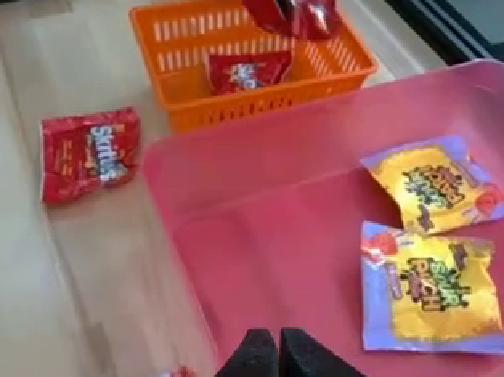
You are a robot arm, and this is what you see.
closer: the red packet at column 89, row 141 or the yellow packet at column 430, row 312: yellow packet
the yellow packet at column 430, row 312 span across (m): 0.079
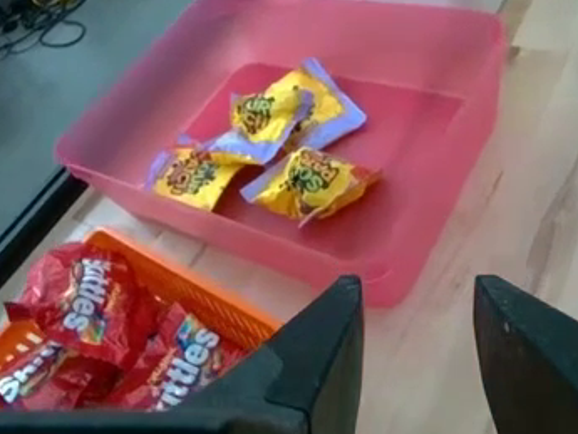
closer: the red candy packet at column 87, row 304 or the pink basket at column 411, row 56: red candy packet
the red candy packet at column 87, row 304 span across (m): 0.070
